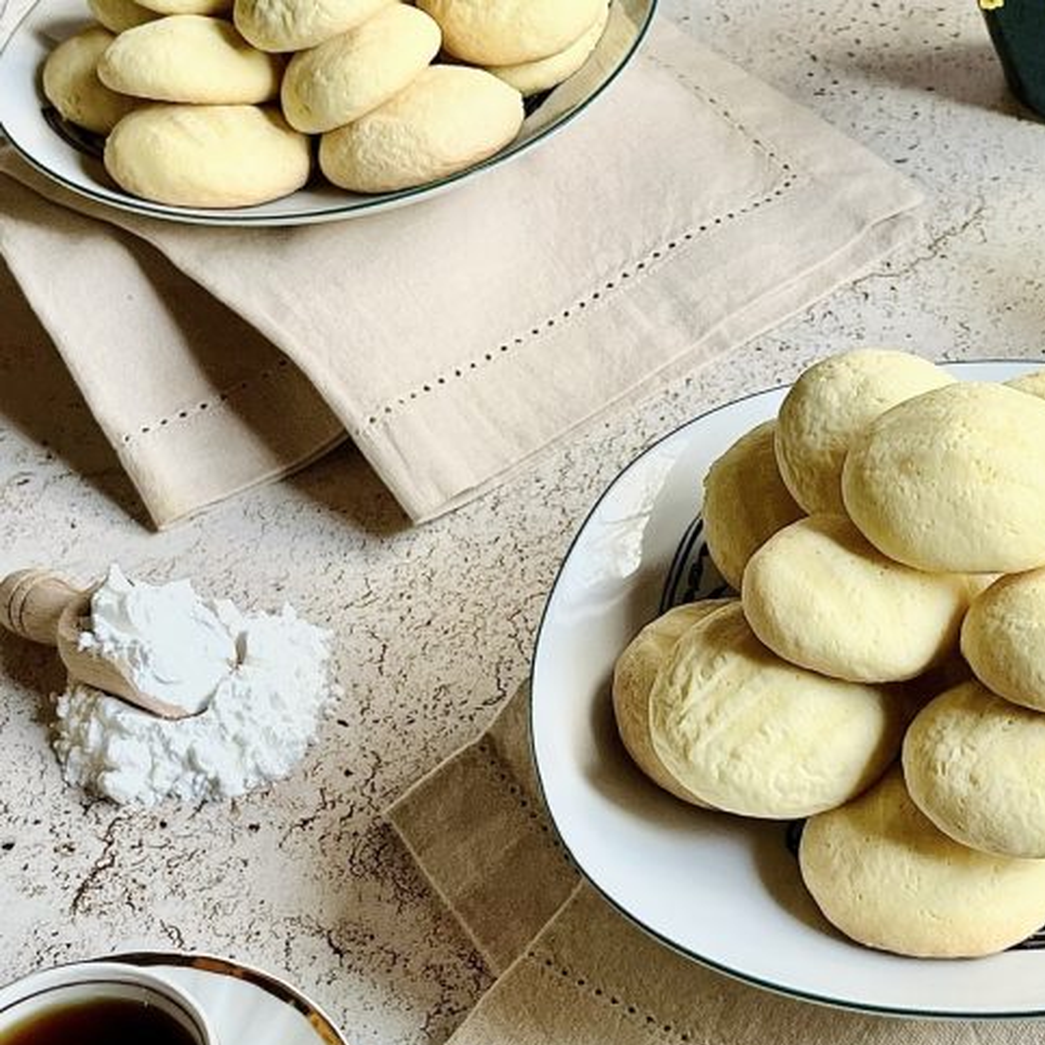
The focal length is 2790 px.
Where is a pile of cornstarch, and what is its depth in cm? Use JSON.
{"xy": [202, 678], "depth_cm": 78.9}
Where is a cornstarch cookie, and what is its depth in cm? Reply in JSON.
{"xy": [920, 881], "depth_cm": 65.0}
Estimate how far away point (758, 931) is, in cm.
66.6
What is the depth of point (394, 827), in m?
0.772
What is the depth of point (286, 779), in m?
0.797
